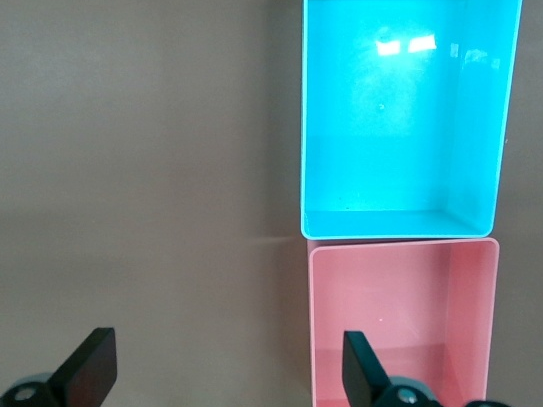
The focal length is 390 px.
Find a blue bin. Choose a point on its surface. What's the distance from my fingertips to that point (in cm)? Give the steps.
Where the fingertips would meet: at (232, 339), depth ≈ 16.4 cm
Blue bin: at (410, 37), depth ≈ 52.6 cm
Forward = object depth - fingertip depth = 52.6 - 16.4 = 36.2 cm
Right of the fingertips ≈ 21.9 cm
Down from the fingertips ≈ -28.0 cm
Total distance = sqrt(forward^2 + right^2 + down^2) = sqrt(36.2^2 + 21.9^2 + (-28.0)^2) = 50.7 cm
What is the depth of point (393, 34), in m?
0.53
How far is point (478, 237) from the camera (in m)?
0.48
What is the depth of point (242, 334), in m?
0.62
